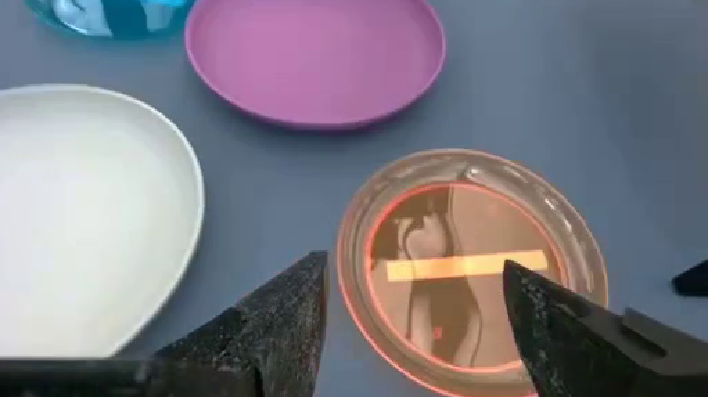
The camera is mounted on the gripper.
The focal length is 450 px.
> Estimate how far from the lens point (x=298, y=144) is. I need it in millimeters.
304 mm
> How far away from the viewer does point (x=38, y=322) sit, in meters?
0.222 m
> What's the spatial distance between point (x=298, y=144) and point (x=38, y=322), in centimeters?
17.2 cm
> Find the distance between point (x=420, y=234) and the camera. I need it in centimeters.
27.2 cm
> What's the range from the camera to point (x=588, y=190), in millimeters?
301 mm
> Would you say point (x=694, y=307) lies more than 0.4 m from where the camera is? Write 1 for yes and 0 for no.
0
